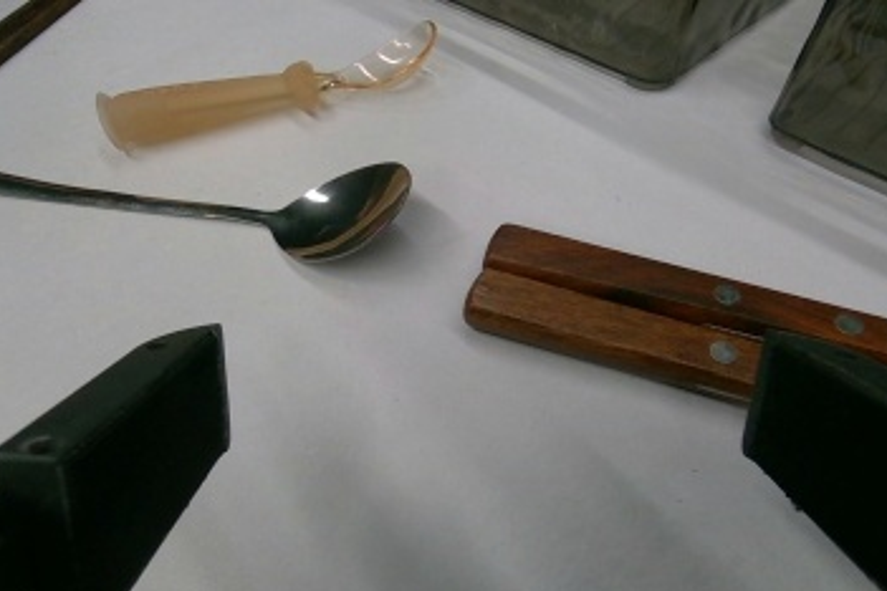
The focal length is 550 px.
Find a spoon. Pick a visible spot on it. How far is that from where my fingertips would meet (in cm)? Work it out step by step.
Where the fingertips would meet: at (472, 335), depth: about 11.2 cm
Spoon: at (147, 117), depth: about 19.8 cm
Ahead = object depth - fingertip depth = 19.8 - 11.2 = 8.6 cm
Right of the fingertips: about -11.1 cm
Down from the fingertips: about -7.4 cm
Straight-line distance = sqrt(ahead^2 + right^2 + down^2) = sqrt(8.6^2 + (-11.1)^2 + (-7.4)^2) = 15.9 cm
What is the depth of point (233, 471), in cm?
12.8
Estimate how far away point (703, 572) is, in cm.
10.7
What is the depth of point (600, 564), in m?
0.109
